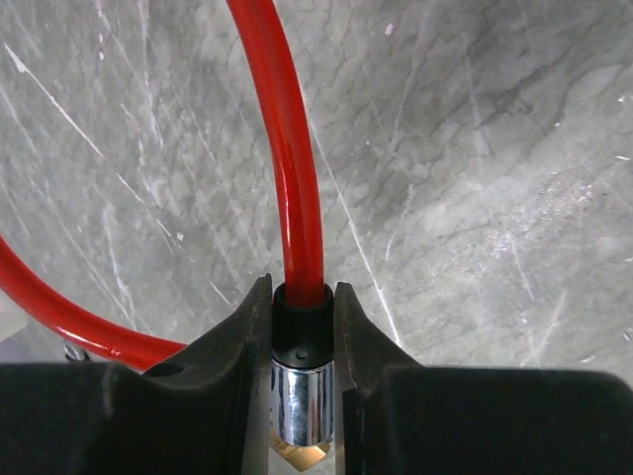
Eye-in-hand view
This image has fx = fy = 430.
| the point at (261, 120) camera range (cm) | 21.9 |
| the point at (158, 320) vs the point at (556, 261) depth delta (cm) | 20.4 |
| dist the point at (101, 174) to the point at (379, 46) (cm) | 23.4 |
| camera-to-point at (101, 174) distance (cm) | 31.5 |
| the point at (261, 120) distance from the point at (556, 261) (cm) | 15.3 |
| the point at (501, 285) vs the point at (379, 46) farther | point at (501, 285) |
| measured distance the point at (501, 285) to the point at (158, 320) (cm) | 29.8 |
